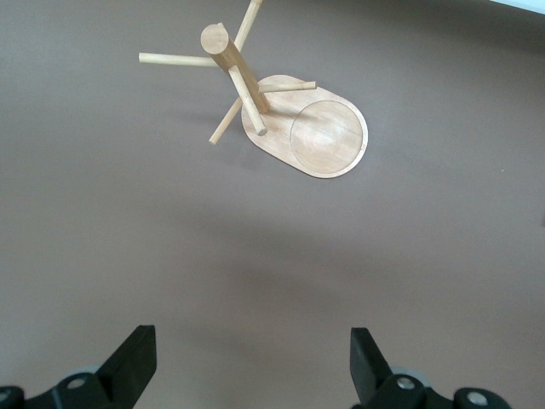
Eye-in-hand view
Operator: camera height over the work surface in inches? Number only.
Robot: 22.4
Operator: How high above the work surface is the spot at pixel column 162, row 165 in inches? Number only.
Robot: 0.0
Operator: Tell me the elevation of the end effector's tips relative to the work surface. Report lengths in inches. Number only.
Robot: 16.3
